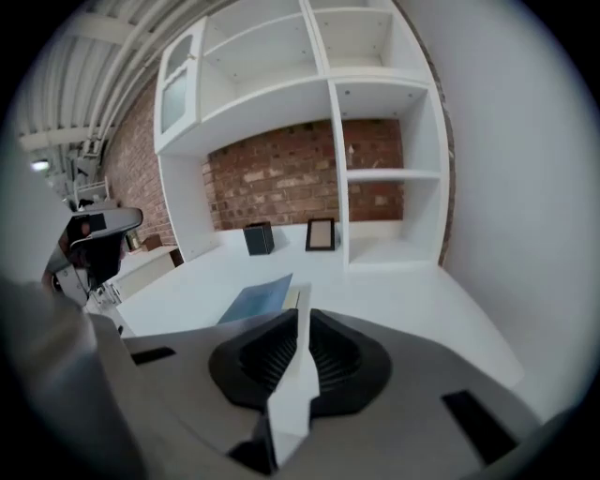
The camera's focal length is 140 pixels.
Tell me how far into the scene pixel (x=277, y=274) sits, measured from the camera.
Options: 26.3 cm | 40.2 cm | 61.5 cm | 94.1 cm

40.2 cm

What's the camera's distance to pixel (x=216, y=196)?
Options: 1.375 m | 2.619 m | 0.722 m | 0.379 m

0.722 m

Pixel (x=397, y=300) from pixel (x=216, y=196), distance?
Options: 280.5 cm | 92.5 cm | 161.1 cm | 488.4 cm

92.5 cm

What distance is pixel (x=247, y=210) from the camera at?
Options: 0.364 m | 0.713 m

0.713 m

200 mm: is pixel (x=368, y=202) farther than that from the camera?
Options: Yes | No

Yes

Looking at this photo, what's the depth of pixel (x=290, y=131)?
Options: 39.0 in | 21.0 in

21.0 in

